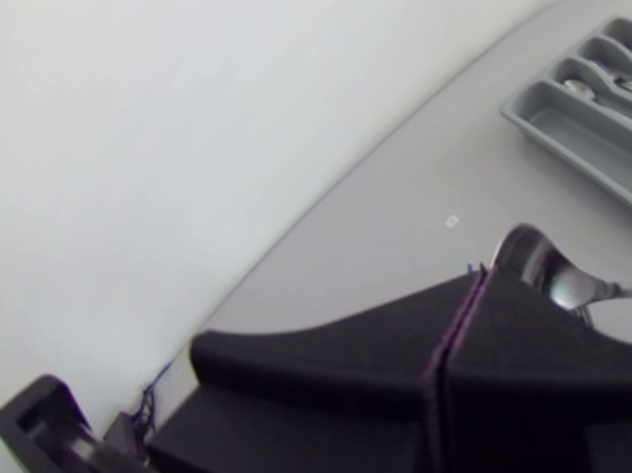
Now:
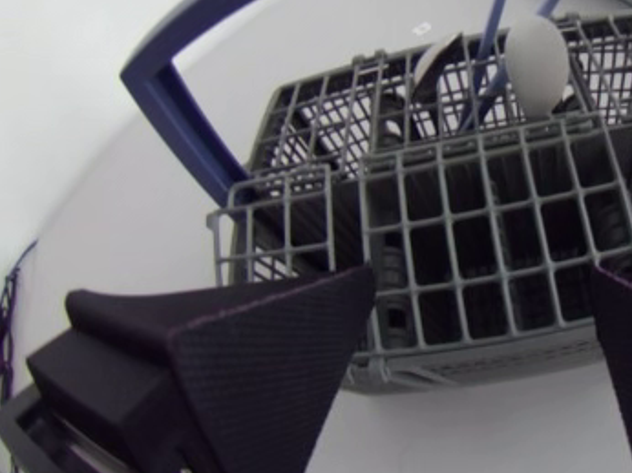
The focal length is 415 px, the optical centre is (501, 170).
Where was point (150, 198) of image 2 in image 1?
hidden
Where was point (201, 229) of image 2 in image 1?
hidden
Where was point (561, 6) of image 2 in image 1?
[547, 192]
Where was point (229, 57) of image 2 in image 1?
[312, 234]
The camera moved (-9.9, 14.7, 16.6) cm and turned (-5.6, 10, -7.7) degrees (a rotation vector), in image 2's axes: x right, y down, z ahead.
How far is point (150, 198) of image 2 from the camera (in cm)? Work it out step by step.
In image 1: hidden, so can't triangulate
Depth ≈ 33.3 cm
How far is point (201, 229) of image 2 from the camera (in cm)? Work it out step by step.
In image 1: hidden, so can't triangulate
Depth ≈ 30.2 cm
